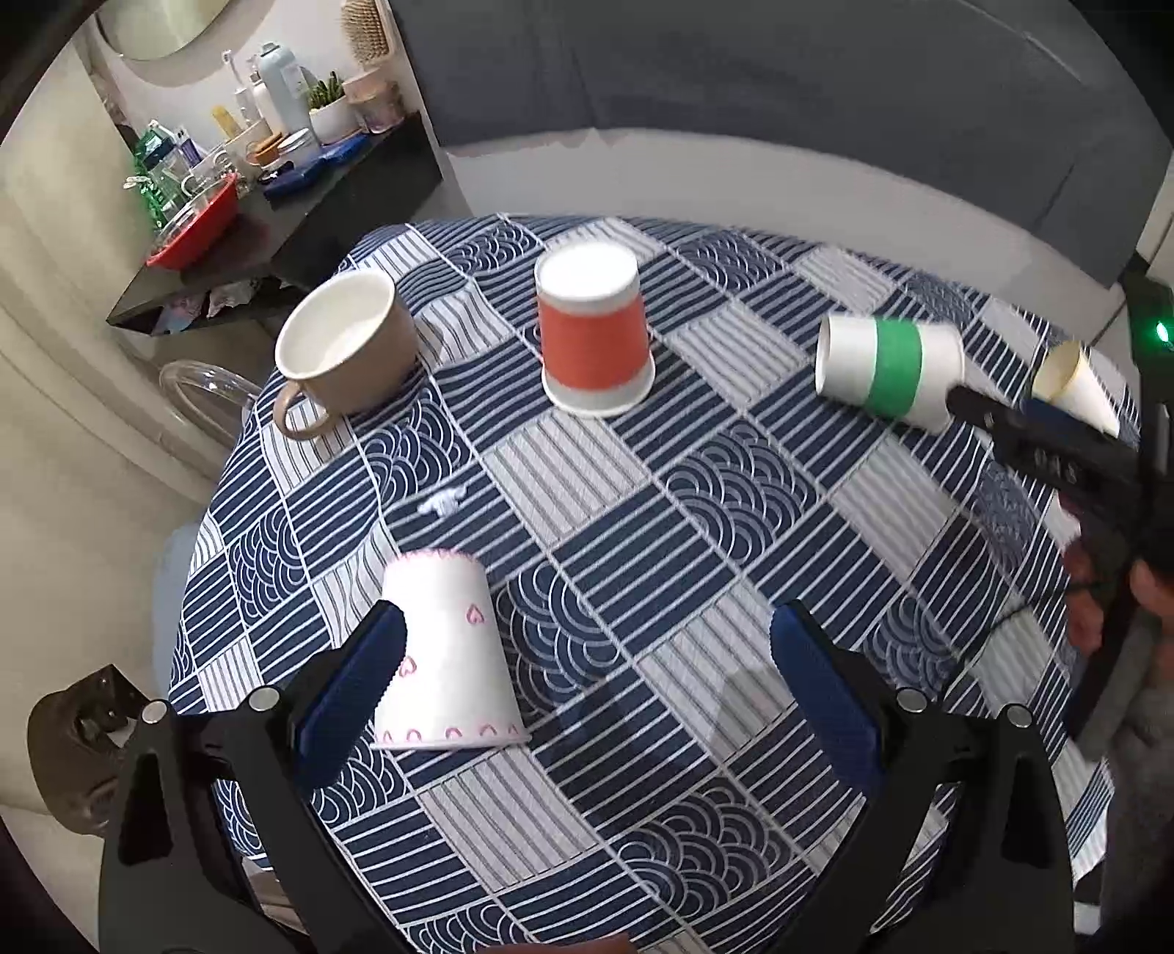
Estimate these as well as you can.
Operator: Listing the tan cup near (340,365) and the orange cup near (596,362) by position from left to right, someone accidentally reversed the order. Which ended up first, the tan cup near (340,365) or the orange cup near (596,362)?
Robot: the orange cup
Operator: If you kept only the pixel columns with index above width / 2, would the tan cup near (340,365) still be visible?
Robot: no
